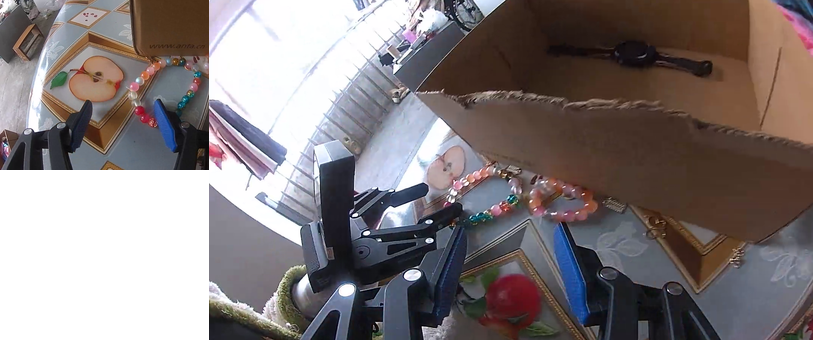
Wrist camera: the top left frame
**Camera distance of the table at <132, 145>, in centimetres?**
10.9 cm

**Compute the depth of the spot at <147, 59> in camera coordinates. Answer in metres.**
0.148 m

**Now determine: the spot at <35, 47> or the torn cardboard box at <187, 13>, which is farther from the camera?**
the spot at <35, 47>

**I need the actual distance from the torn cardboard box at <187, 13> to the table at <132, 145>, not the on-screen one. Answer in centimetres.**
14.1 cm

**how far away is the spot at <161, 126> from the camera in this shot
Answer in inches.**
3.5 in

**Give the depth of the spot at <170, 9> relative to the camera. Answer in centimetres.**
8.1 cm

